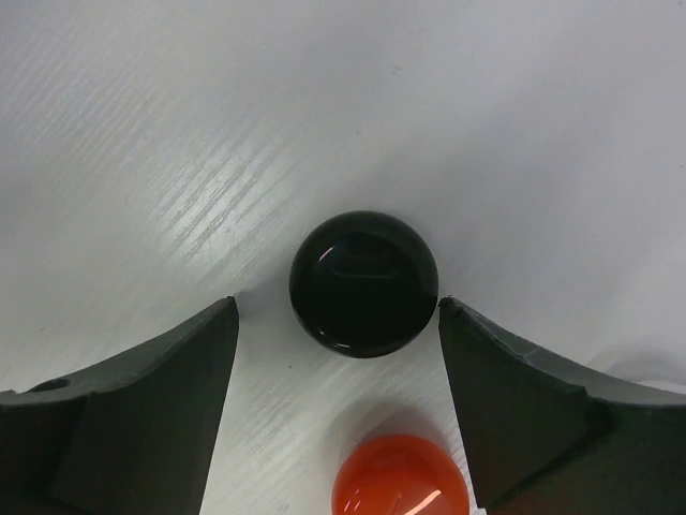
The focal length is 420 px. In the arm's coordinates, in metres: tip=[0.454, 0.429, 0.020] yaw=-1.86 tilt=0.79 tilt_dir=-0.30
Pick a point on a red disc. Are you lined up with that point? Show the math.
Red disc: at (401, 474)
Spot straight below the gripper: (337, 306)
Error right in the picture ~ 0.022 m
Error up in the picture ~ -0.057 m
Picture right, in the arm's axes = (cos(yaw), sin(yaw)) = (cos(-1.86), sin(-1.86)) = (-0.285, -0.958)
Picture up, in the arm's axes = (-sin(yaw), cos(yaw)) = (0.958, -0.285)
Move = error right * picture right + error up * picture up = 0.022 * (-0.285, -0.958) + (-0.057) * (0.958, -0.285) = (-0.061, -0.005) m
Target = tip + move = (0.454, 0.429) + (-0.061, -0.005) = (0.393, 0.424) m
Distance to move = sqrt((-0.061)**2 + (-0.005)**2) = 0.061 m
Lined up (within 0.02 m)? 0.061 >= 0.02, so no
